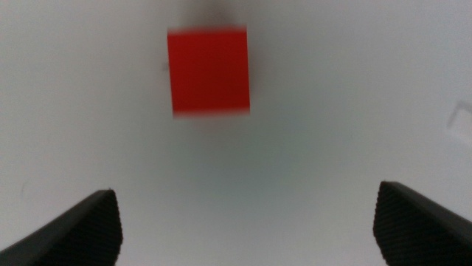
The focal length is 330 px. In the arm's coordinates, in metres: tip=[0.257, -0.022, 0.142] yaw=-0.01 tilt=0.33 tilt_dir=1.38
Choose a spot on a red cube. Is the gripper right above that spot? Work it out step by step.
Red cube: pixel (207, 50)
Where the gripper would land: (232, 169)
Error right in the image ≈ -0.018 m
Error up in the image ≈ 0.079 m
Image right, in the arm's axes = (cos(yaw), sin(yaw)) = (cos(-0.01), sin(-0.01)) = (1.000, -0.010)
Image up, in the arm's axes = (-sin(yaw), cos(yaw)) = (0.010, 1.000)
Move = error right × image right + error up × image up = -0.018 × (1.000, -0.010) + 0.079 × (0.010, 1.000) = (-0.017, 0.079) m
Target = tip + move = (0.257, -0.022) + (-0.017, 0.079) = (0.240, 0.057) m
Distance to move = √((-0.017)² + 0.079²) = 0.081 m
Lined up (within 0.02 m)? 0.081 ≥ 0.02, so no
